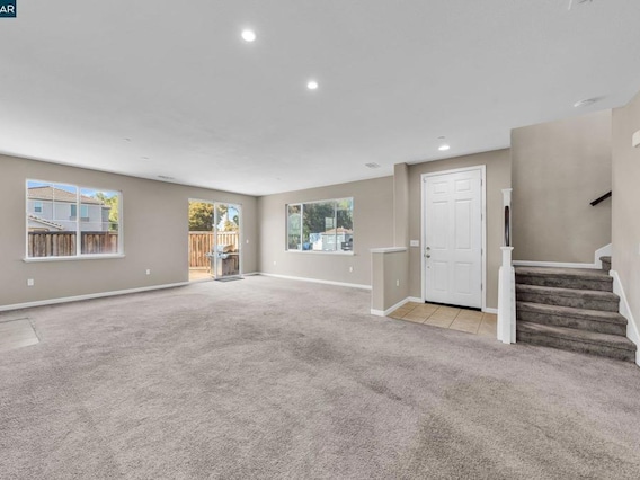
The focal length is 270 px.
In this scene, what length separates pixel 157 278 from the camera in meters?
6.51

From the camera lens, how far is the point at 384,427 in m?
1.83

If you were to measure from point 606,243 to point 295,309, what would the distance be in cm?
506

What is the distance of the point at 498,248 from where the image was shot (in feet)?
15.2

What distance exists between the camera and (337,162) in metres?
5.27

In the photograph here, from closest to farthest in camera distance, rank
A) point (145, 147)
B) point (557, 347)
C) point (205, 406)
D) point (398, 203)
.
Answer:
point (205, 406) < point (557, 347) < point (145, 147) < point (398, 203)

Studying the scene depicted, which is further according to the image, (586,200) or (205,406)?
(586,200)

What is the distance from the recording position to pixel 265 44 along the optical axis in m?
1.99

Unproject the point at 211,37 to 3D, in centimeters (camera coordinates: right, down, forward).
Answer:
(-78, -145, 190)

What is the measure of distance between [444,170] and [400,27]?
3638 mm

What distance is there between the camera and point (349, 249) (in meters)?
7.17

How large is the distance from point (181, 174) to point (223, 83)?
4033 mm

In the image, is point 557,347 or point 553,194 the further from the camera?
point 553,194

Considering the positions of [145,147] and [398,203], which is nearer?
[145,147]

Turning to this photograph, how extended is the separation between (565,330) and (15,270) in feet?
27.5

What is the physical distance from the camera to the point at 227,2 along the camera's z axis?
162 cm

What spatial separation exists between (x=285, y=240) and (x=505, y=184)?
225 inches

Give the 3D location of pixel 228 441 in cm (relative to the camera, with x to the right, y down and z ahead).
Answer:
(-58, 125, 166)

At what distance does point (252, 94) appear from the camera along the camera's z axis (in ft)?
8.82

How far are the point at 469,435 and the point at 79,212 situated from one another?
23.3ft

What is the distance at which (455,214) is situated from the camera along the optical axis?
5.00 meters

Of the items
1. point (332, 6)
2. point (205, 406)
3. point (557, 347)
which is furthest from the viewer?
point (557, 347)

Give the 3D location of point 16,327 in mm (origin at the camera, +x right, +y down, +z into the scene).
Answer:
(-4319, 1240, 3628)
